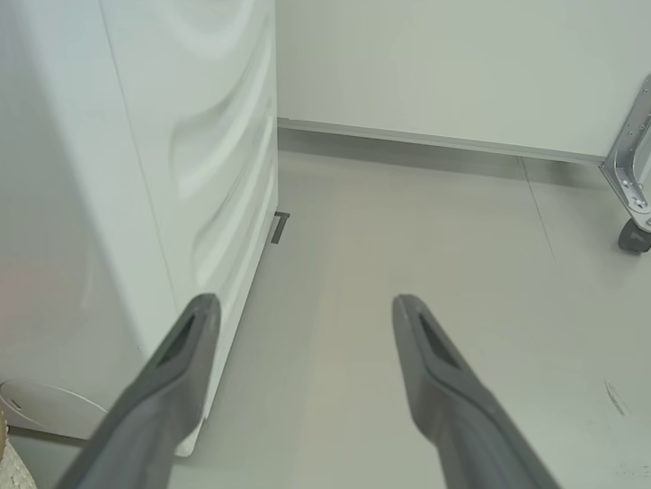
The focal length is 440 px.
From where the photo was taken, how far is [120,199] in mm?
228

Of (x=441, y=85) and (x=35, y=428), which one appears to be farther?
(x=441, y=85)

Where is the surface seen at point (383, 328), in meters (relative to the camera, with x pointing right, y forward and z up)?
(0.072, 0.567, -0.106)

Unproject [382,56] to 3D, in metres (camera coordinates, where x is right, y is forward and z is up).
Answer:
(0.086, 0.753, 0.300)

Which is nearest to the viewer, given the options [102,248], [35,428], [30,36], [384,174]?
[30,36]

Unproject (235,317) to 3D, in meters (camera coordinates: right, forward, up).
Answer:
(-0.109, 0.507, -0.084)

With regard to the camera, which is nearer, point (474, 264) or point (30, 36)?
point (30, 36)

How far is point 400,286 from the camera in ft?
2.065

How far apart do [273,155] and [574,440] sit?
1.738 feet

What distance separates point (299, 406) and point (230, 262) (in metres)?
0.176

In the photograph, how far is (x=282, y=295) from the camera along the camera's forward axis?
600 mm

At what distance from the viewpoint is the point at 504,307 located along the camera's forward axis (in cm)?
61.4

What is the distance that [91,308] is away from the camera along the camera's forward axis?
0.253 metres

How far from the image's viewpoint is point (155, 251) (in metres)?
0.273

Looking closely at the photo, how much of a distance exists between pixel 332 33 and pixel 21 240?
637mm

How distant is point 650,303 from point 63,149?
0.735 meters

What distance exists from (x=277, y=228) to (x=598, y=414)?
1.624 feet

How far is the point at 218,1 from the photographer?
36.0 cm

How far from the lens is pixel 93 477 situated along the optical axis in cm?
5.6

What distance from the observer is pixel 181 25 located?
0.289m

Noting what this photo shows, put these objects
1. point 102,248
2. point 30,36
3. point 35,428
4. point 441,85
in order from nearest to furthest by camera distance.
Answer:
point 30,36, point 102,248, point 35,428, point 441,85

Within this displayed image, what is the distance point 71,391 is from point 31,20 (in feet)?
0.889

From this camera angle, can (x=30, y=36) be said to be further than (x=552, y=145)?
No
